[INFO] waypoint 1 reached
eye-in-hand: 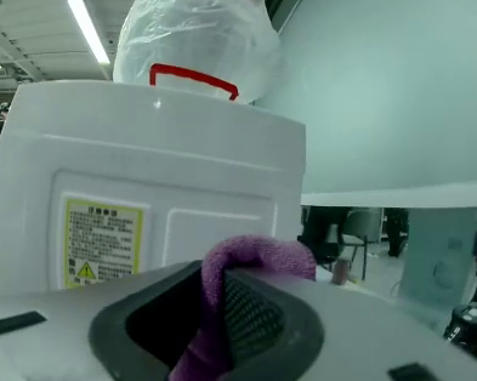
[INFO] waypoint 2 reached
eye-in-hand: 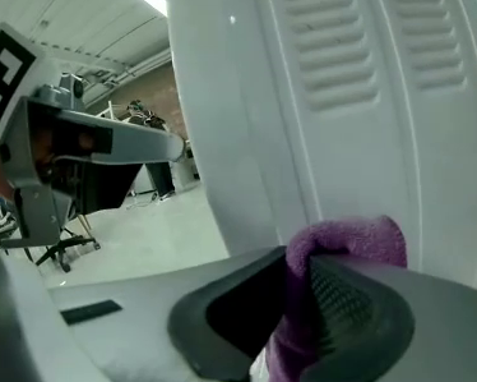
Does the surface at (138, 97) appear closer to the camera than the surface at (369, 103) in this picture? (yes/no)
no
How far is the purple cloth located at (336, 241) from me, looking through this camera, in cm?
9.0 centimeters
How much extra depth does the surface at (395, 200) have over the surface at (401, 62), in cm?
3.6 centimeters
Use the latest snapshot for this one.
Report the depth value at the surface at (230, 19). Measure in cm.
11.1 centimeters
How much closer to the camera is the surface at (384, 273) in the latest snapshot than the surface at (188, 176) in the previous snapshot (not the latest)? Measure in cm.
6.5 centimeters
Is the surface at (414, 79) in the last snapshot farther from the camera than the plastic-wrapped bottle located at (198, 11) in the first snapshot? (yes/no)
no
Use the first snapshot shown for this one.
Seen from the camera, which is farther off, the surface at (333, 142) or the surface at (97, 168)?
the surface at (333, 142)
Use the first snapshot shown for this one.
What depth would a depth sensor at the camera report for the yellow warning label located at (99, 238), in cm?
11.0 centimeters
